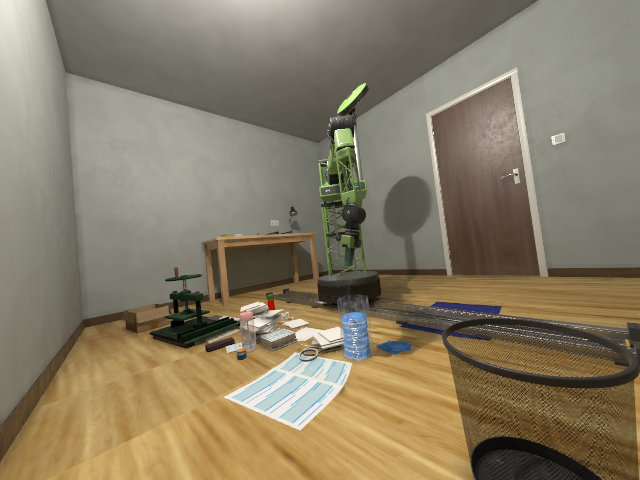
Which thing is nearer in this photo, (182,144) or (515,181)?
(515,181)

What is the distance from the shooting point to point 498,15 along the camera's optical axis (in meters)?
2.256

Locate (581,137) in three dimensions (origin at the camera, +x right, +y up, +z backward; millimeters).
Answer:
(2243, 879, -2000)

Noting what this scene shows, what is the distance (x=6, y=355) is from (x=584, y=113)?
12.412 feet

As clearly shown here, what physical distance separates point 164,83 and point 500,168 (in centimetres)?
378.2

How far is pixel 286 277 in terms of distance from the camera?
12.344 feet

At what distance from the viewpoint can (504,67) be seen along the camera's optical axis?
235.8cm

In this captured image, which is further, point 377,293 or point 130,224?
point 130,224

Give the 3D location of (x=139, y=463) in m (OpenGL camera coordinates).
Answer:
(-0.466, -0.577, -0.602)

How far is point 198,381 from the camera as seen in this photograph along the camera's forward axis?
985 mm

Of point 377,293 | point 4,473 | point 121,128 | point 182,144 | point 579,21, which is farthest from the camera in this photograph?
point 182,144

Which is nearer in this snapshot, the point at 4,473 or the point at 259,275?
the point at 4,473

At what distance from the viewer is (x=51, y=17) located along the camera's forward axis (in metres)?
1.841

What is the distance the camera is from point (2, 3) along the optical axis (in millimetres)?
952

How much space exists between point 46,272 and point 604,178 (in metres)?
3.923

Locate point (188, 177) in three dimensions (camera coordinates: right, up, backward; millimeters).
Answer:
(-1679, 798, -2979)

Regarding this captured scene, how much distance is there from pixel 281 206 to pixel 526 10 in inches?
136.42

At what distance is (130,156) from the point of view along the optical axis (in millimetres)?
2616

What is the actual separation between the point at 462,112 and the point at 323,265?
9.744 ft

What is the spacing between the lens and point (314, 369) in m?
0.973

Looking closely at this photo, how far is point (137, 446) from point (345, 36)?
10.360 ft

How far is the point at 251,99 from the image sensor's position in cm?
306.3

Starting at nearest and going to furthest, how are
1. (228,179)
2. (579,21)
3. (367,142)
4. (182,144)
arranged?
(579,21)
(182,144)
(228,179)
(367,142)
